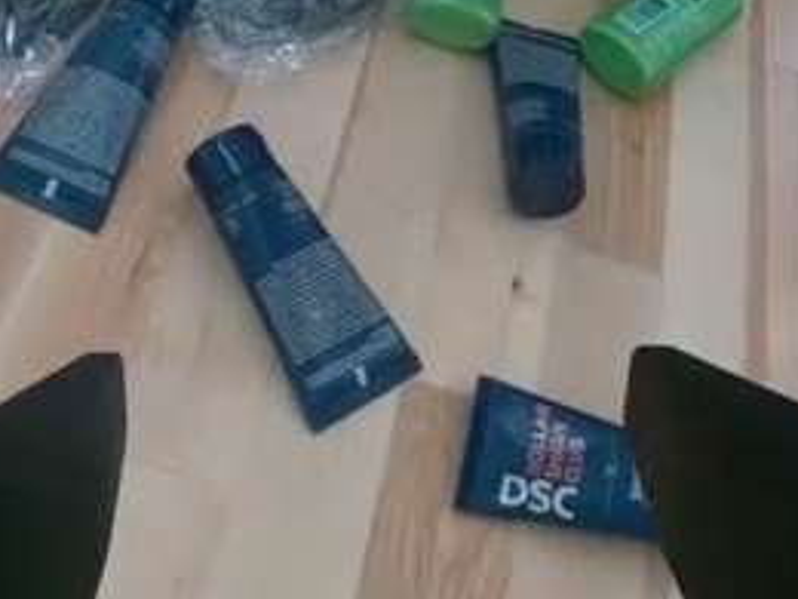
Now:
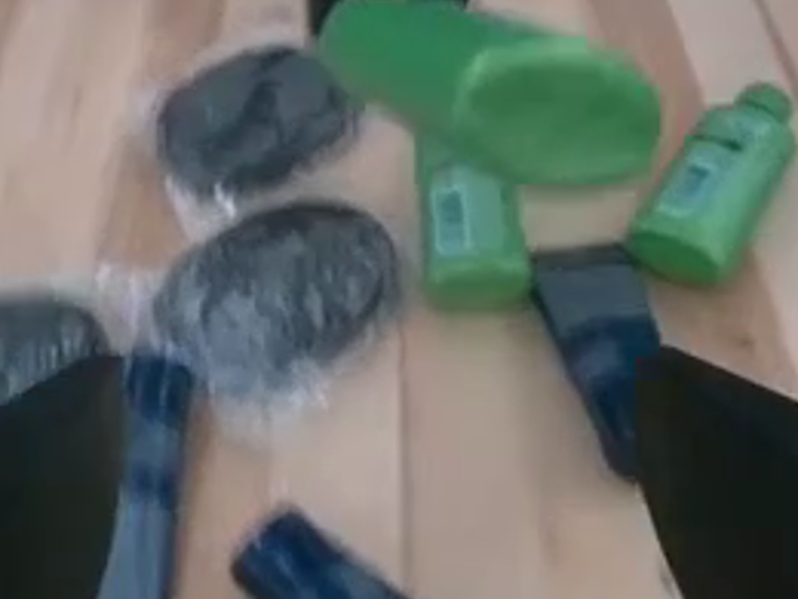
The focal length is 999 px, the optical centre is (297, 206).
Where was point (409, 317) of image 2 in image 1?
[386, 26]
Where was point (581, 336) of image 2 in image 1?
[519, 90]
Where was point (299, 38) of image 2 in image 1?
out of view
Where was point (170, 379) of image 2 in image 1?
out of view
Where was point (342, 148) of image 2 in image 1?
out of view
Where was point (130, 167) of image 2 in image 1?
out of view
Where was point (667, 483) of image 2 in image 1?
on the gripper
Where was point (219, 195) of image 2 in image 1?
out of view
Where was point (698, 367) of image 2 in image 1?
on the gripper
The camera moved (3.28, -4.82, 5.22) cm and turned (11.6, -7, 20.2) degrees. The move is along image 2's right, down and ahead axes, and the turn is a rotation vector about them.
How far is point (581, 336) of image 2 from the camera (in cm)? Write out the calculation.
In image 1: (519, 90)
Lens distortion: small
With the camera's turn undone = (519, 90) rotated by (-11.6, 7, -20.2) degrees = (626, 196)
Shift in y = 196 - 336 = -140 px
Pixels from centre = 196 - 206 = -10 px
Depth = (focal length × move down - pixels from centre × move ahead) / shift = (999 × (-4.82) - (-10) × 5.22) / (-140) = (-4815.18 - (-52.2)) / (-140) = -4762.98 / (-140) = 34.0 cm
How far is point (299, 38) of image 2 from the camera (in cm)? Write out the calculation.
In image 1: out of view, so can't triangulate
Depth by eye ≈ 50.0 cm
